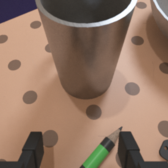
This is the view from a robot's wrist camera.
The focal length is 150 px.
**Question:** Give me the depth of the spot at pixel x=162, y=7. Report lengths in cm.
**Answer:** About 23.8 cm.

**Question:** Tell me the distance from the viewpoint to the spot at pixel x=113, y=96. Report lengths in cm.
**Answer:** I'd estimate 18.9 cm.

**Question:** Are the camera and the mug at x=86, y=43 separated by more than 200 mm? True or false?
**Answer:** false

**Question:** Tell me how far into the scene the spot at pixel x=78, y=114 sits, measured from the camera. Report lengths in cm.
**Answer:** The spot at pixel x=78, y=114 sits about 17.9 cm away.

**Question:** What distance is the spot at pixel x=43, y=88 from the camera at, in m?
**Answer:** 0.195 m from the camera.

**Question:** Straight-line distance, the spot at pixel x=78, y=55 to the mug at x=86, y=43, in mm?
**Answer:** approx 14 mm

